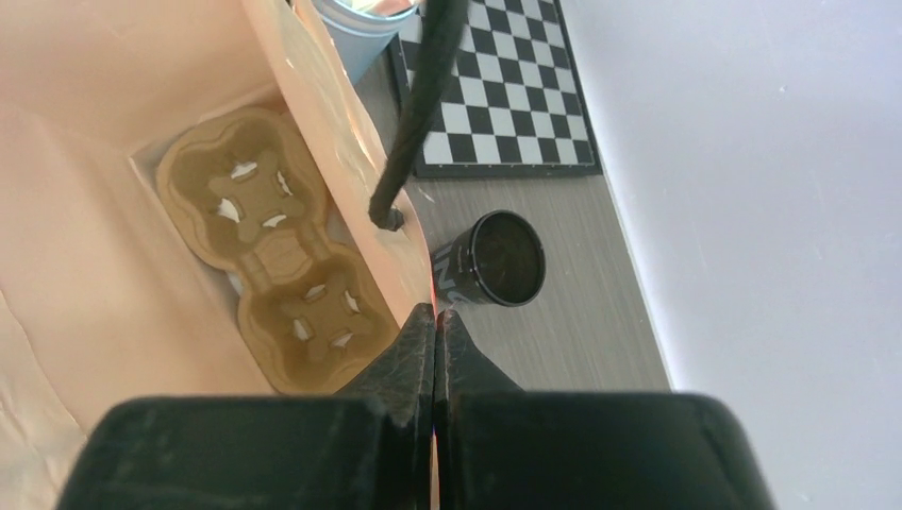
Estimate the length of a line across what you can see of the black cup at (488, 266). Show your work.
Actual size ≈ 8.2 cm
Endpoints: (488, 214), (488, 302)
Apparent size = 302 − 214 = 88 px
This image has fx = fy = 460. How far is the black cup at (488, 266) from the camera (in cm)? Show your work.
Distance from the camera = focal length × actual size / apparent size = 460 × 8.2 / 88 = 42.9 cm
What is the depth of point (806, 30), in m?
0.50
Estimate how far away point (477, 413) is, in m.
0.03
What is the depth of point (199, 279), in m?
0.35
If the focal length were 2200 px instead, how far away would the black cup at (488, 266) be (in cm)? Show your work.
Distance from the camera = focal length × actual size / apparent size = 2200 × 8.2 / 88 = 205.0 cm
